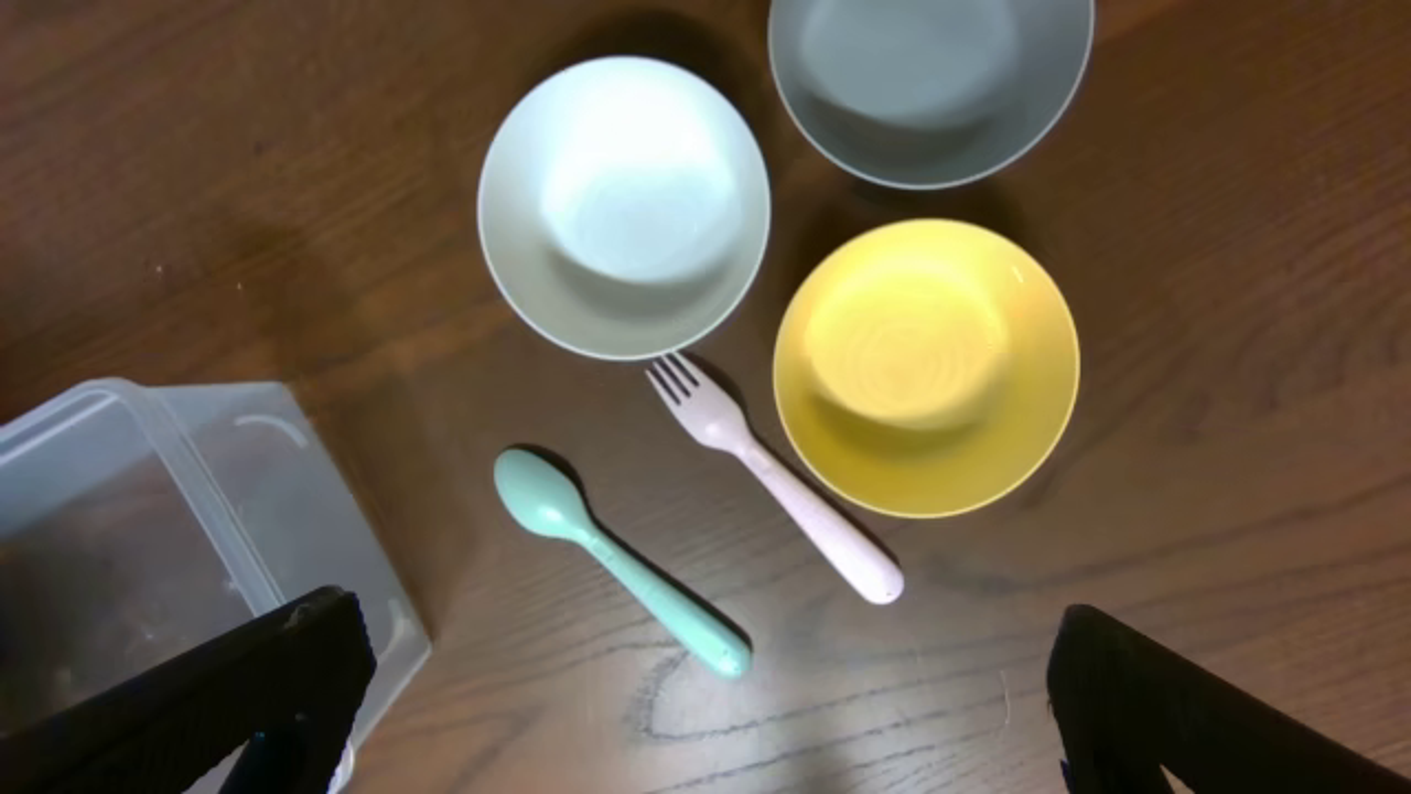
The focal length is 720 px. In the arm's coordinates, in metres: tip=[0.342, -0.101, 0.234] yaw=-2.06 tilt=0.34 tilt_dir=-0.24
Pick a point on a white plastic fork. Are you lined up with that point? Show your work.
White plastic fork: at (697, 400)
Where the gripper would land: (748, 420)
Error right in the picture ≈ -0.023 m
Error up in the picture ≈ 0.009 m
Picture right, in the arm's axes = (cos(yaw), sin(yaw)) = (cos(-2.06), sin(-2.06)) = (-0.470, -0.883)
Picture up, in the arm's axes = (-sin(yaw), cos(yaw)) = (0.883, -0.470)
Move = error right × picture right + error up × picture up = -0.023 × (-0.470, -0.883) + 0.009 × (0.883, -0.470) = (0.019, 0.016) m
Target = tip + move = (0.342, -0.101) + (0.019, 0.016) = (0.361, -0.085) m
Length of the move = √(0.019² + 0.016²) = 0.025 m
Lined up (within 0.02 m)? 0.025 ≥ 0.02, so no
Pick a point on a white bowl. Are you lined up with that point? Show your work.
White bowl: at (625, 179)
Where the gripper would land: (748, 420)
Error right in the picture ≈ -0.058 m
Error up in the picture ≈ 0.111 m
Picture right, in the arm's axes = (cos(yaw), sin(yaw)) = (cos(-2.06), sin(-2.06)) = (-0.470, -0.883)
Picture up, in the arm's axes = (-sin(yaw), cos(yaw)) = (0.883, -0.470)
Move = error right × picture right + error up × picture up = -0.058 × (-0.470, -0.883) + 0.111 × (0.883, -0.470) = (0.125, -0.001) m
Target = tip + move = (0.342, -0.101) + (0.125, -0.001) = (0.467, -0.102) m
Length of the move = √(0.125² + (-0.001)²) = 0.125 m
Lined up (within 0.02 m)? 0.125 ≥ 0.02, so no
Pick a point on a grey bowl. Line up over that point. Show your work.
Grey bowl: at (929, 84)
Where the gripper would land: (748, 420)
Error right in the picture ≈ 0.078 m
Error up in the picture ≈ 0.149 m
Picture right, in the arm's axes = (cos(yaw), sin(yaw)) = (cos(-2.06), sin(-2.06)) = (-0.470, -0.883)
Picture up, in the arm's axes = (-sin(yaw), cos(yaw)) = (0.883, -0.470)
Move = error right × picture right + error up × picture up = 0.078 × (-0.470, -0.883) + 0.149 × (0.883, -0.470) = (0.095, -0.139) m
Target = tip + move = (0.342, -0.101) + (0.095, -0.139) = (0.437, -0.240) m
Length of the move = √(0.095² + (-0.139)²) = 0.168 m
Lined up already (within 0.02 m)? 0.168 ≥ 0.02, so no
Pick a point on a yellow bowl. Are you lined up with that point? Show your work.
Yellow bowl: at (929, 334)
Where the gripper would land: (748, 420)
Error right in the picture ≈ 0.081 m
Error up in the picture ≈ 0.041 m
Picture right, in the arm's axes = (cos(yaw), sin(yaw)) = (cos(-2.06), sin(-2.06)) = (-0.470, -0.883)
Picture up, in the arm's axes = (-sin(yaw), cos(yaw)) = (0.883, -0.470)
Move = error right × picture right + error up × picture up = 0.081 × (-0.470, -0.883) + 0.041 × (0.883, -0.470) = (-0.002, -0.091) m
Target = tip + move = (0.342, -0.101) + (-0.002, -0.091) = (0.340, -0.192) m
Length of the move = √((-0.002)² + (-0.091)²) = 0.091 m
Lined up (within 0.02 m)? 0.091 ≥ 0.02, so no
